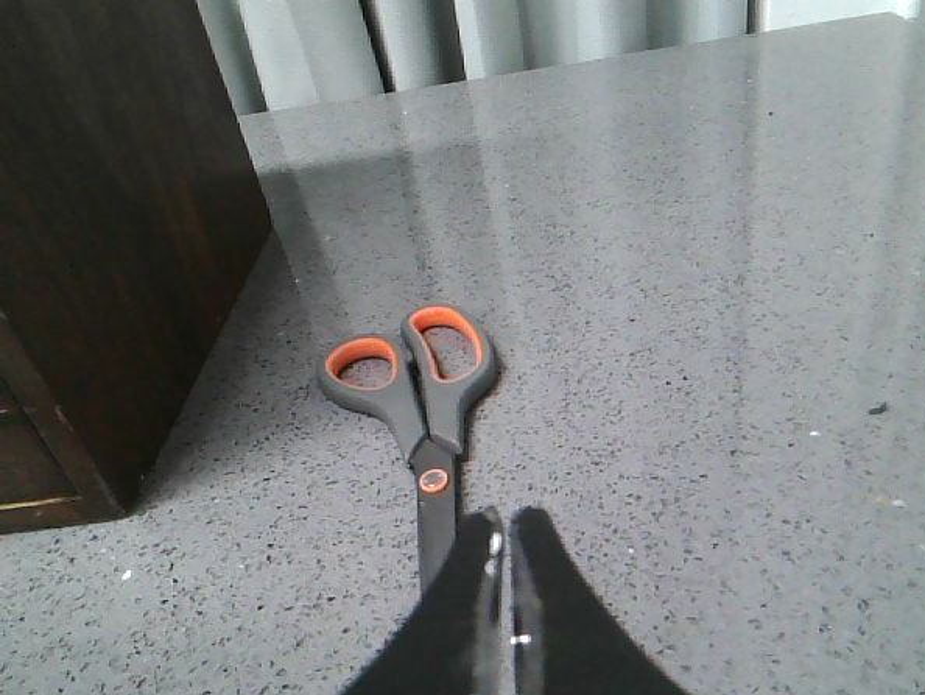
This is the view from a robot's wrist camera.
Figure out whether the scissors at x=424, y=413 lies left or right of the hand.
=> left
Give me the range from the camera to the scissors at x=424, y=413.
=> 31.2 cm
